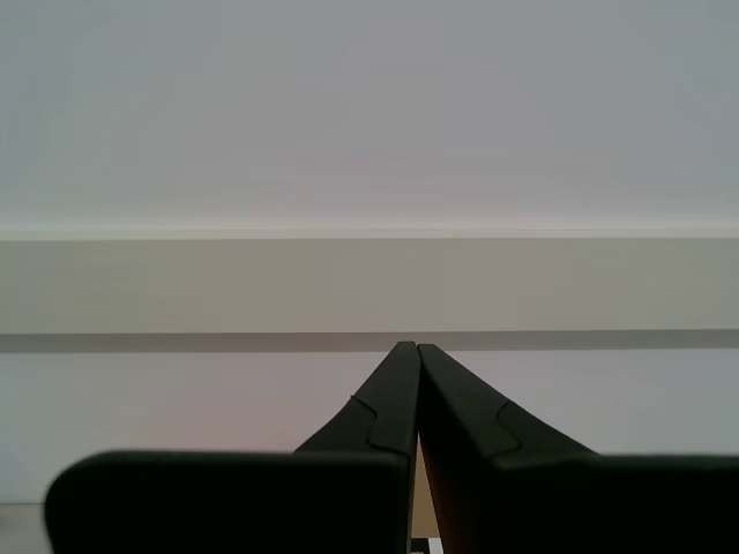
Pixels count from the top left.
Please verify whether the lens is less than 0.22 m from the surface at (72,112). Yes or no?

no

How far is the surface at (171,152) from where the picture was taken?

Close to 0.406 m.

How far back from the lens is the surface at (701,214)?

That's 0.418 m.

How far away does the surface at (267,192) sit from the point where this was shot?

0.416 m from the camera.

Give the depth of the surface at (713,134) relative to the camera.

Looks like 0.394 m.

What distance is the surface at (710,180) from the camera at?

Looks like 0.408 m.

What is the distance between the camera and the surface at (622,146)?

I'd estimate 0.398 m.

